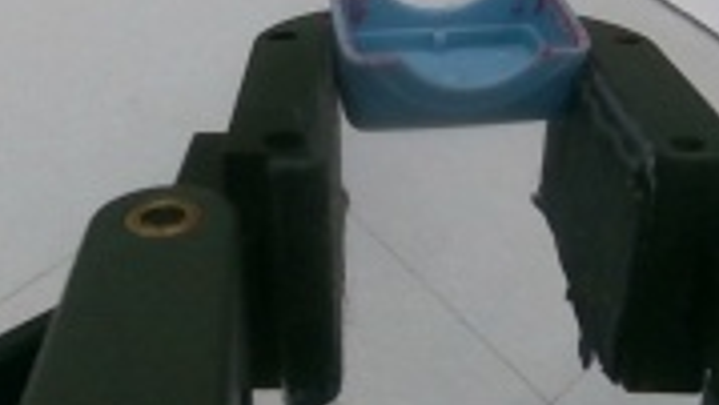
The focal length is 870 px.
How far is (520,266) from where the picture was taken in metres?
0.181

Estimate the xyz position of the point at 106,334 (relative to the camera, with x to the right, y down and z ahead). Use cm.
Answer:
(-1.9, 1.0, 6.5)

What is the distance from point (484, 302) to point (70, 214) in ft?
0.306

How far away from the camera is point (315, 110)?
91mm

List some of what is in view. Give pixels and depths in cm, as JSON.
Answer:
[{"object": "blue cap", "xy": [459, 54], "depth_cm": 11.1}]

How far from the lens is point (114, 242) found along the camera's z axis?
7.5cm

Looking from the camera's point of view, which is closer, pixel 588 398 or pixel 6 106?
pixel 588 398

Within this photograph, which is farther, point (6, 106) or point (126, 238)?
point (6, 106)

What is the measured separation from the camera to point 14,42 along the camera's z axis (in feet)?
0.748

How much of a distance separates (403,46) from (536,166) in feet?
0.296

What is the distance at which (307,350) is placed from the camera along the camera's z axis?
88mm

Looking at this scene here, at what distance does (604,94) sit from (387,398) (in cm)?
9.0

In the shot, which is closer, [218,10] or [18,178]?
[18,178]

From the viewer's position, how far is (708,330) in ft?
0.285

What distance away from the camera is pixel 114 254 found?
73mm

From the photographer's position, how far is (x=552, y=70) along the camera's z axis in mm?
104

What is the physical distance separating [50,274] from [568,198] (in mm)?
123

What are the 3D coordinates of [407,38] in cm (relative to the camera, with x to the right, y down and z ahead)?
(0.6, -2.2, 11.3)
